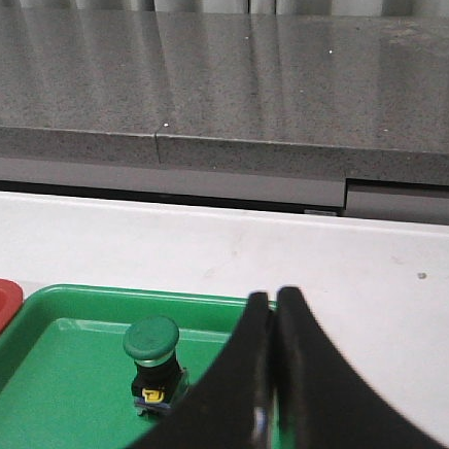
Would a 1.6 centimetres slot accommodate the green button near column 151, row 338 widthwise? nope
